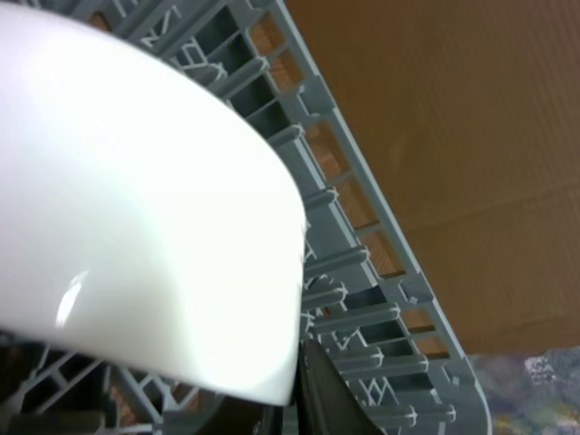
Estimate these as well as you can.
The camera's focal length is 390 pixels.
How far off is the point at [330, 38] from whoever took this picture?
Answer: It's 46.4 centimeters away.
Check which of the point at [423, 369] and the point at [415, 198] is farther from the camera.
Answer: Farther: the point at [415, 198]
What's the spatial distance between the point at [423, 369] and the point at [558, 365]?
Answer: ~33.9 centimeters
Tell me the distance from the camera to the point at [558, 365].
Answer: 52.1 centimeters or so.
